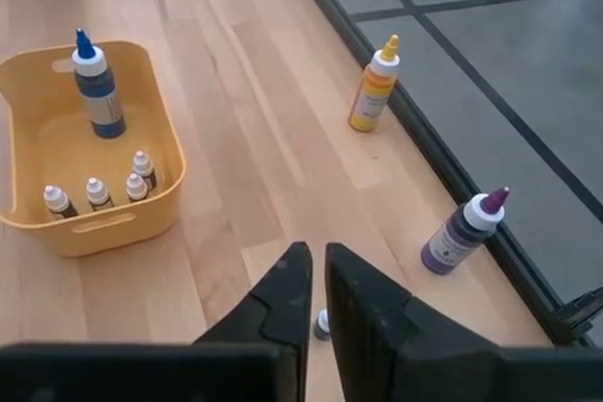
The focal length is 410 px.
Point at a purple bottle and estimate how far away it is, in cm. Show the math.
Pixel: (471, 224)
Edge pixels: (455, 213), (481, 244)
Size in the image = sqrt((481 - 455)^2 + (244 - 213)^2) = 40 px
True size ≈ 3.4 cm
Distance from the camera = focal length * true size / size in the image = 410 * 3.4 / 40 = 34.9 cm
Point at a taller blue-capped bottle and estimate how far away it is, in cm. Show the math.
Pixel: (93, 71)
Edge pixels: (76, 31), (116, 136)
Size in the image = sqrt((116 - 76)^2 + (136 - 31)^2) = 112 px
True size ≈ 11.1 cm
Distance from the camera = focal length * true size / size in the image = 410 * 11.1 / 112 = 40.6 cm
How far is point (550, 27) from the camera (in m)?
2.256
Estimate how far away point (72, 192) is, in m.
0.397
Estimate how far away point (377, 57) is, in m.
0.428
